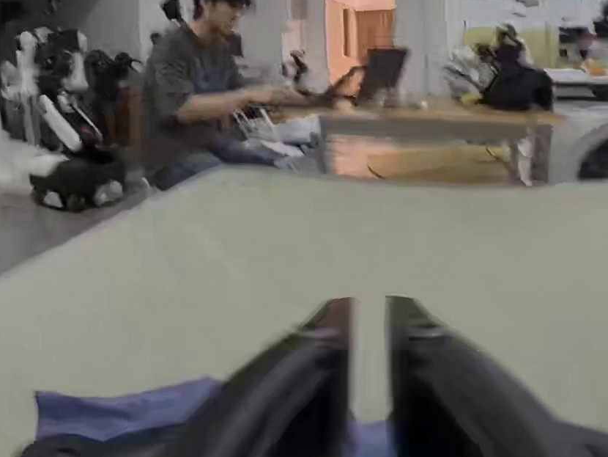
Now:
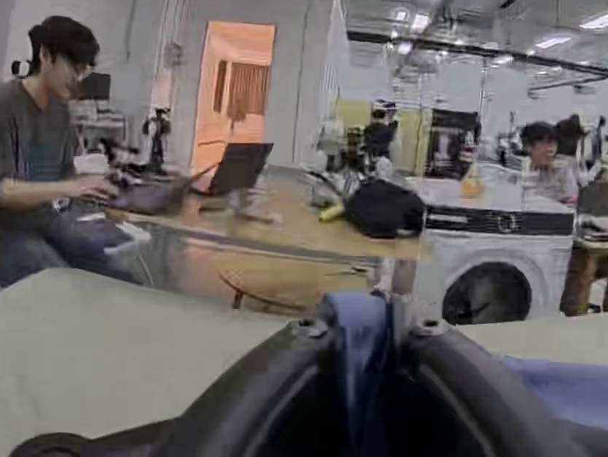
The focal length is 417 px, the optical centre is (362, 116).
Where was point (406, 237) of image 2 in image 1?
[539, 110]
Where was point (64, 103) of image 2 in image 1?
[226, 39]
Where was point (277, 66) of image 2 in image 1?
[400, 6]
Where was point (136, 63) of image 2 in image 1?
[265, 18]
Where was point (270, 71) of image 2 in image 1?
[394, 12]
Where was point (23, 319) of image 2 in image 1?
[209, 199]
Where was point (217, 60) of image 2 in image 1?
[340, 9]
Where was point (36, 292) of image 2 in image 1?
[217, 183]
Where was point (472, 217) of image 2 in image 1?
[598, 91]
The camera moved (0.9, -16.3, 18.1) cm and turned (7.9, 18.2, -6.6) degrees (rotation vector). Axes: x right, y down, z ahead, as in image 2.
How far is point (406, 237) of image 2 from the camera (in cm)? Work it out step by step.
Match in image 1: (539, 110)
Lens distortion: too large to triangulate
Depth by eye ≈ 132.9 cm
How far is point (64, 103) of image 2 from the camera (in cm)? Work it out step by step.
Match in image 1: (226, 39)
Lens distortion: too large to triangulate
Depth by eye ≈ 124.1 cm
